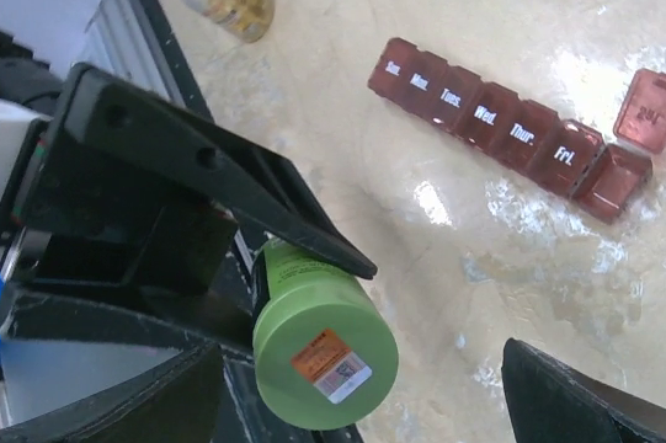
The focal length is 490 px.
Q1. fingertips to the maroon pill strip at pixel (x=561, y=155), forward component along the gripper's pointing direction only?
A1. About 15.2 centimetres

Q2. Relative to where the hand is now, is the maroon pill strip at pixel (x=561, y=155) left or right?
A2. Right

